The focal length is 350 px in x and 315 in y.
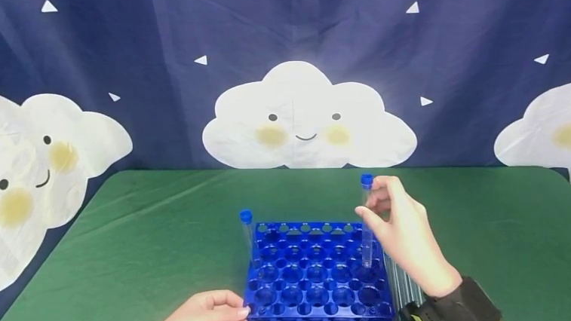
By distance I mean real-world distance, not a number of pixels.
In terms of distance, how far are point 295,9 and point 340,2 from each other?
78 mm

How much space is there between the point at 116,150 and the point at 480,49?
0.800 meters

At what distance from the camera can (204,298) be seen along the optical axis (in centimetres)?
51.5

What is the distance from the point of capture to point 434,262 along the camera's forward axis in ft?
1.295

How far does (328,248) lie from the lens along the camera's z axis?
58.2 cm

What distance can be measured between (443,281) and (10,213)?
643mm

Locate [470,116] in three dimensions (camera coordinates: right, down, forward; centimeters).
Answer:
(37.7, -9.9, 69.6)

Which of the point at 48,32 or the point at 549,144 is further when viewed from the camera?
the point at 549,144

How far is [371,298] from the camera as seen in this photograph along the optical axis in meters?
0.515

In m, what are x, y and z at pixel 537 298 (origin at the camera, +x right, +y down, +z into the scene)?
(0.373, 0.226, 0.533)

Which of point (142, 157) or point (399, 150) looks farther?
point (142, 157)

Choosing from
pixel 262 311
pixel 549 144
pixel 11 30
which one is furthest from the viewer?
pixel 549 144

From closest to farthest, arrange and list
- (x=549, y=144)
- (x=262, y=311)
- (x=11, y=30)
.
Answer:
(x=262, y=311) → (x=11, y=30) → (x=549, y=144)

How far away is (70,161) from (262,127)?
0.389 m

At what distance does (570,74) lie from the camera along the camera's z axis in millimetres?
617

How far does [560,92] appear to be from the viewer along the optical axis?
647mm

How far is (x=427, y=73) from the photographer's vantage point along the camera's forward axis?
0.642 meters

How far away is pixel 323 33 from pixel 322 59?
2.16 inches

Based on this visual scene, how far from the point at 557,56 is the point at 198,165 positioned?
0.772 meters

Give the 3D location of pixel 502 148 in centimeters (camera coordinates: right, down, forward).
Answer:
(46.9, -2.9, 74.4)

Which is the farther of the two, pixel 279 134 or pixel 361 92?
pixel 279 134

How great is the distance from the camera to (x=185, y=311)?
49.2 centimetres

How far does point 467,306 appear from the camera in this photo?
14.25 inches
